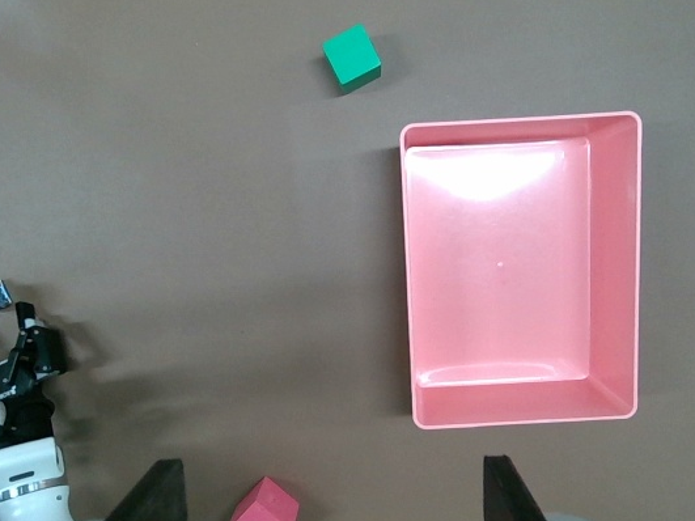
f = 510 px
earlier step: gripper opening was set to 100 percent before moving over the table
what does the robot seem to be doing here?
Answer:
probably putting blocks into a bin
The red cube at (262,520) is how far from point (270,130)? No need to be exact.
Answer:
Around 47 centimeters
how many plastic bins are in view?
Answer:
there is one plastic bin.
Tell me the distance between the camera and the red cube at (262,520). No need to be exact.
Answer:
Around 60 centimeters
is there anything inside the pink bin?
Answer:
no, the pink bin is empty.
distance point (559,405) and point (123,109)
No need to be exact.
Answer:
Around 62 centimeters
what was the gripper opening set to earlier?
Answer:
it was set to 100 percent.
